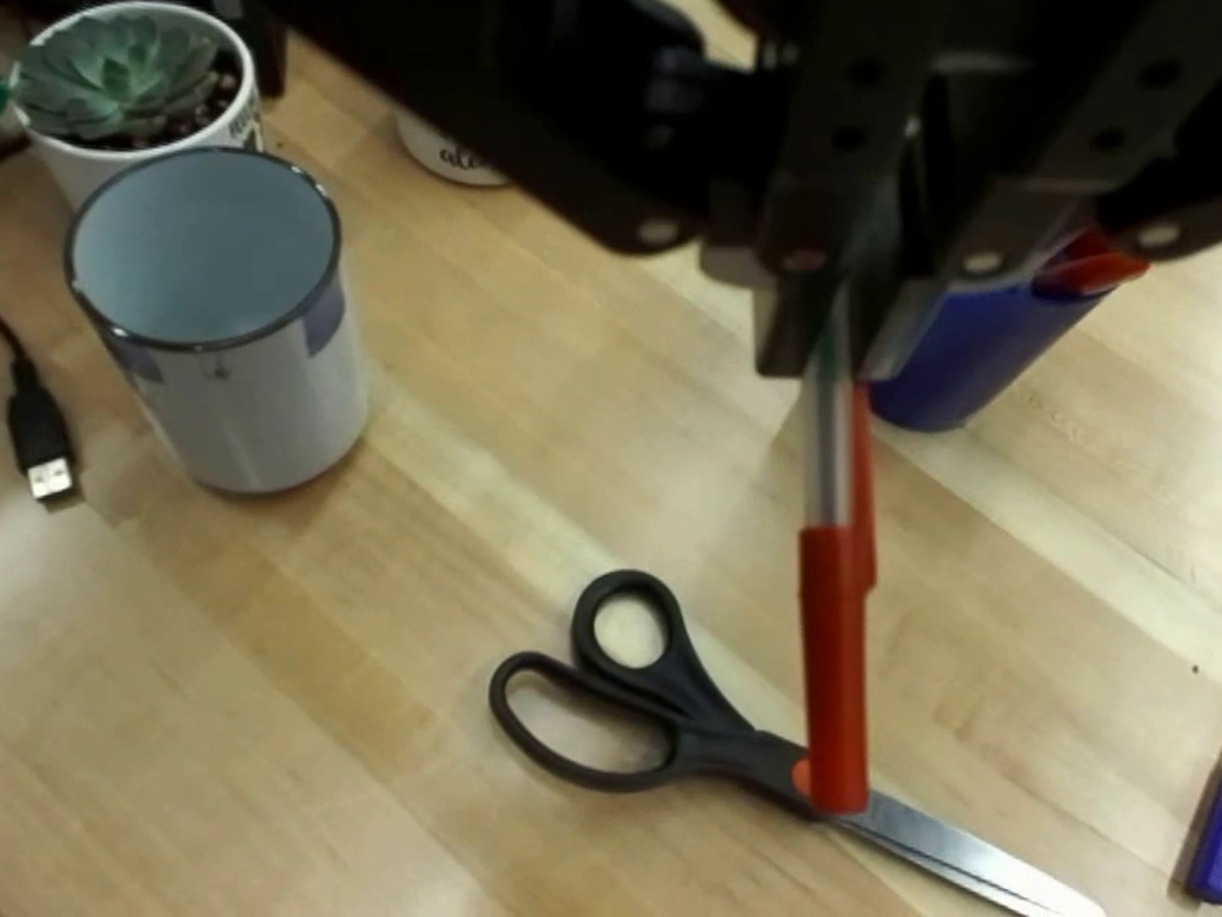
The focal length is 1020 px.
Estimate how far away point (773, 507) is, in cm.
40.4
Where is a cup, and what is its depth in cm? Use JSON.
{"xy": [953, 367], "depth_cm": 37.8}
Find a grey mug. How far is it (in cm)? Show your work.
Pixel: (262, 385)
Edges: (149, 162), (334, 463)
Size in pixels = sqrt((334 - 149)^2 + (463 - 162)^2) = 353 px
True size ≈ 11.7 cm
Distance from the camera = focal length * true size / size in pixels = 1020 * 11.7 / 353 = 33.8 cm
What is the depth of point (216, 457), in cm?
34.4
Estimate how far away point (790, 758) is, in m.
0.345
